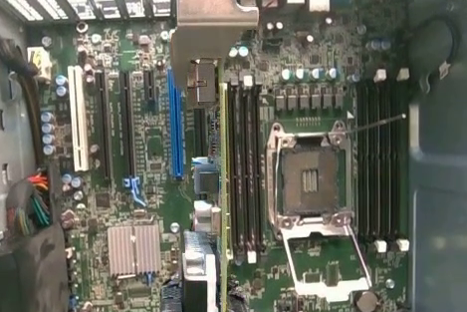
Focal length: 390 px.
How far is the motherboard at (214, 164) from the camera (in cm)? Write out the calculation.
Physical span ~ 30.4 cm
Edges: (61, 172), (405, 156)
Span in pixels = sqrt((405 - 61)**2 + (172 - 156)**2) = 344 px
Distance from the camera = focal length * physical span / span in pixels = 390 * 30.4 / 344 = 34.5 cm
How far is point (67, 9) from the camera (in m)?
0.299
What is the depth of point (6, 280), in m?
0.223
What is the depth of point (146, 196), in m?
0.343
